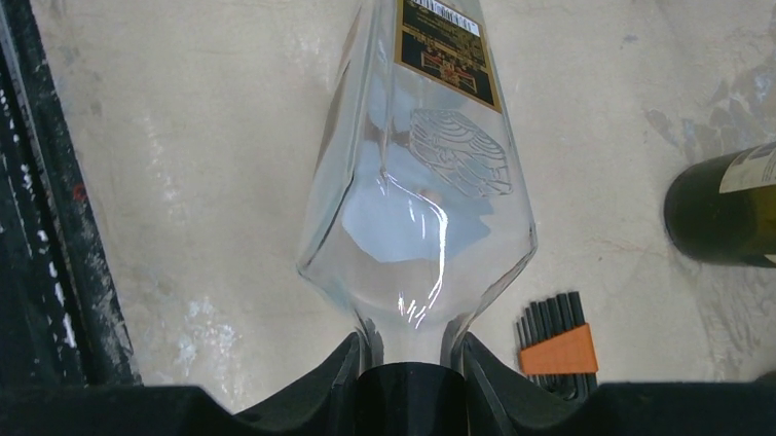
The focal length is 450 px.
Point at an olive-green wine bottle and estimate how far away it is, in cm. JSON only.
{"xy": [758, 201], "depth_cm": 23.4}
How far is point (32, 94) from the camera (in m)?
0.261
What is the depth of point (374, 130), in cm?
13.3
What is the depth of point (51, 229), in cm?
25.8
